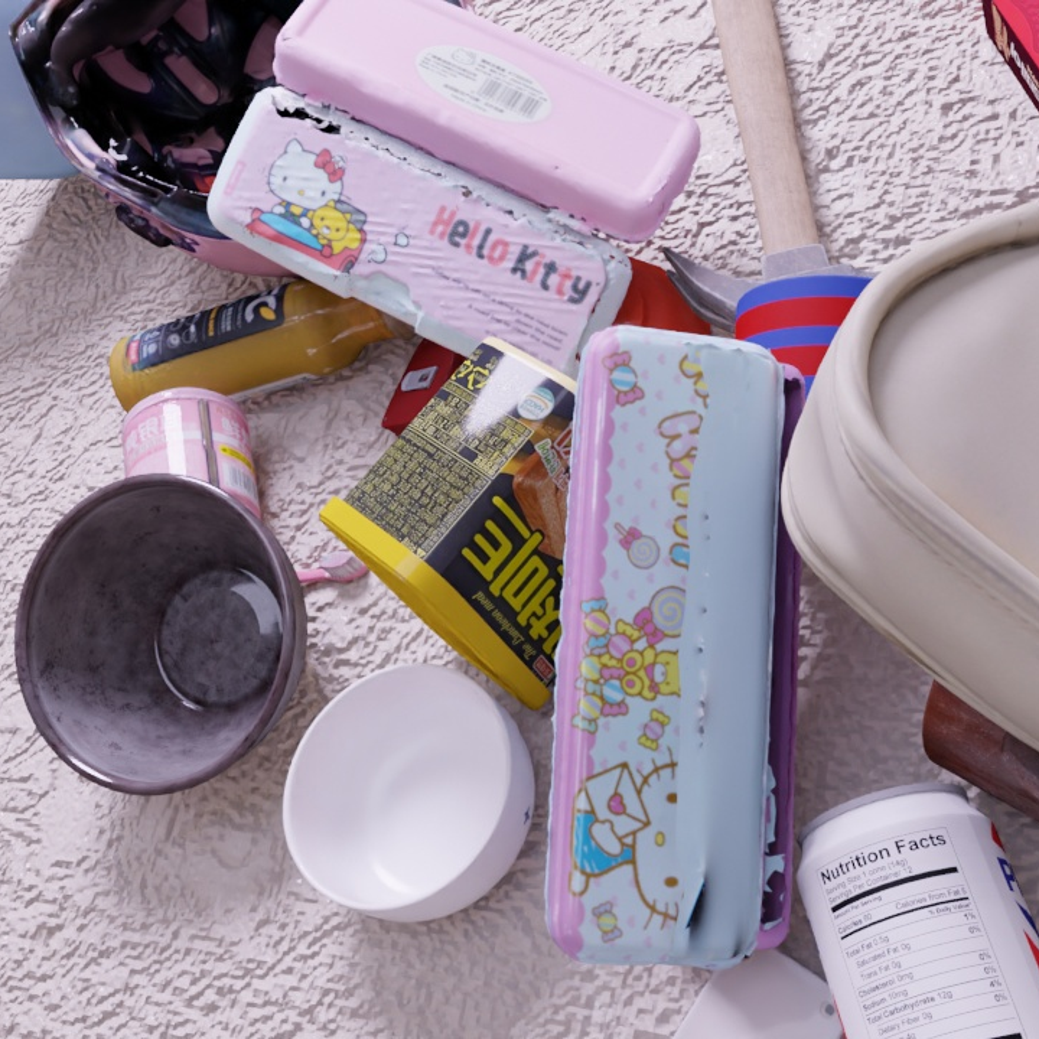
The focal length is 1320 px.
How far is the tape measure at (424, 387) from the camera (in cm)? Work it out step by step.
Edge pixels: (449, 349), (382, 428)
Real size ~ 5.2 cm
Apparent size = sqrt((449 - 382)**2 + (428 - 349)**2) = 104 px
Distance from the camera = focal length * real size / apparent size = 1320 * 5.2 / 104 = 66.0 cm
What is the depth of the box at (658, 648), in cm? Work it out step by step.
Edge pixels: (690, 335), (662, 964)
Real size ~ 22.5 cm
Apparent size = sqrt((690 - 662)**2 + (964 - 335)**2) = 630 px
Distance from the camera = focal length * real size / apparent size = 1320 * 22.5 / 630 = 47.1 cm
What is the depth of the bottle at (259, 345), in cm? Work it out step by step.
Edge pixels: (121, 407), (391, 317)
Real size ~ 15.5 cm
Apparent size = sqrt((391 - 121)**2 + (407 - 317)**2) = 285 px
Distance from the camera = focal length * real size / apparent size = 1320 * 15.5 / 285 = 71.8 cm
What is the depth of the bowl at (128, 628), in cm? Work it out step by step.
Edge pixels: (161, 473), (161, 794)
Real size ~ 15.2 cm
Apparent size = 794 - 473 = 321 px
Distance from the camera = focal length * real size / apparent size = 1320 * 15.2 / 321 = 62.5 cm
